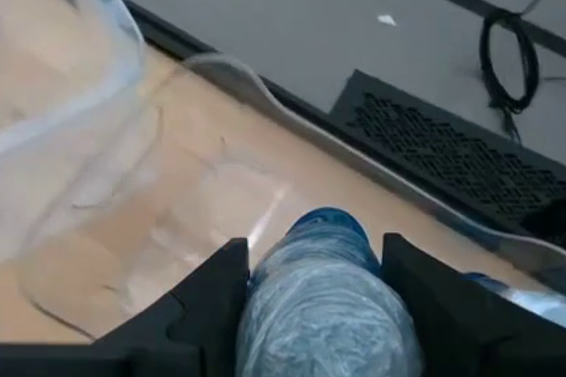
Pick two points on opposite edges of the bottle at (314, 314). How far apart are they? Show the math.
Real size ≈ 2.9 cm
Endpoints: (243, 314), (408, 314)
Size in the image = 408 − 243 = 165 px
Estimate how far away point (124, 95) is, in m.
0.211
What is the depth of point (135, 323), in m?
0.064
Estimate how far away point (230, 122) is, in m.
0.364
